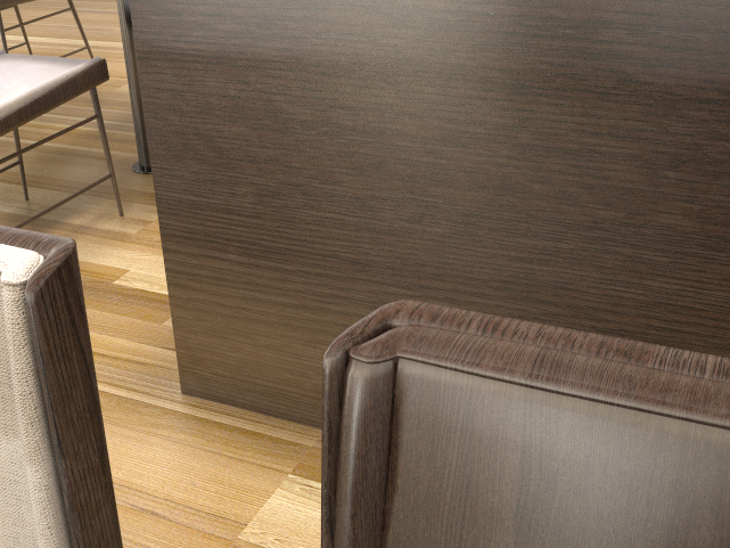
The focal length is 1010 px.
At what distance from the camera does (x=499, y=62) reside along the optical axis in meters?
1.52

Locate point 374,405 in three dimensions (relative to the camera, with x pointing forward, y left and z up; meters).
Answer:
(0.52, 0.00, -0.07)

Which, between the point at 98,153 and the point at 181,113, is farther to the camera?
the point at 98,153

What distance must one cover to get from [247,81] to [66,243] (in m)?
1.13

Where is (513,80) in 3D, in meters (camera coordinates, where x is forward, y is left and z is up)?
(1.52, -0.22, 0.29)

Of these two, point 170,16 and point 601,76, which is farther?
point 170,16

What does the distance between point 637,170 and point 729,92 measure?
6.7 inches

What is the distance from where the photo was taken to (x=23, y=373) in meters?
0.61

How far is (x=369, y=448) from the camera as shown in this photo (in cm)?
52

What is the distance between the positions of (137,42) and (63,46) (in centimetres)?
354

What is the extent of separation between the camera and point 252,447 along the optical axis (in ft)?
6.40

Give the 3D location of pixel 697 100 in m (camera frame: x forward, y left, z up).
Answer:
(1.43, -0.46, 0.24)

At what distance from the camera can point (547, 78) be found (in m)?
1.50

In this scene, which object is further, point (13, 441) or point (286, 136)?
point (286, 136)

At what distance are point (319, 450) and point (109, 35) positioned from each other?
12.6ft

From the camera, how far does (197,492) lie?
1.83 m

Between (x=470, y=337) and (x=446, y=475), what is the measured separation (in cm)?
7

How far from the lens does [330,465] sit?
1.77ft

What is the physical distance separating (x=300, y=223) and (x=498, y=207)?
1.23ft

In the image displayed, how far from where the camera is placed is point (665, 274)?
1.56m

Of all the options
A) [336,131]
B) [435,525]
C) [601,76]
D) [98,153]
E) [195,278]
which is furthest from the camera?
[98,153]

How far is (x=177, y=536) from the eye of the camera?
1.73 m

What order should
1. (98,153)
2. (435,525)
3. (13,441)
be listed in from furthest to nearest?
1. (98,153)
2. (13,441)
3. (435,525)
